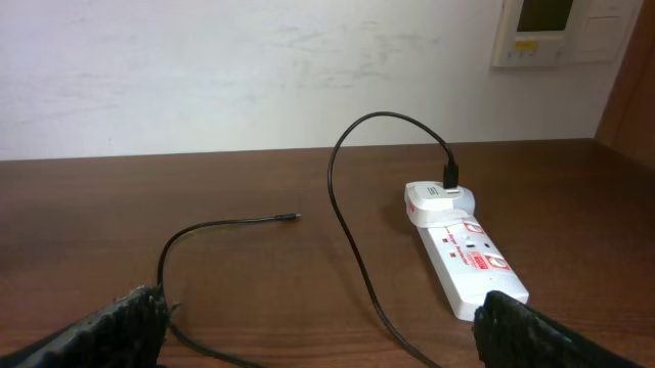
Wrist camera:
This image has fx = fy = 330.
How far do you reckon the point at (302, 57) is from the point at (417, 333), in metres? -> I get 0.446 m.
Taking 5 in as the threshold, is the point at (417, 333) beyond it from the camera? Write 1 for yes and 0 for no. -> 1
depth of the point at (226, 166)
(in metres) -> Roughly 0.570 m from the viewpoint.
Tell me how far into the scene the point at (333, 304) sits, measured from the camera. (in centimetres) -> That's 30.8 cm.
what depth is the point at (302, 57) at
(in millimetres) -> 549 mm, roughly.
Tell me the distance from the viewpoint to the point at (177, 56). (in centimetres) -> The point at (177, 56) sits about 53.7 cm away.
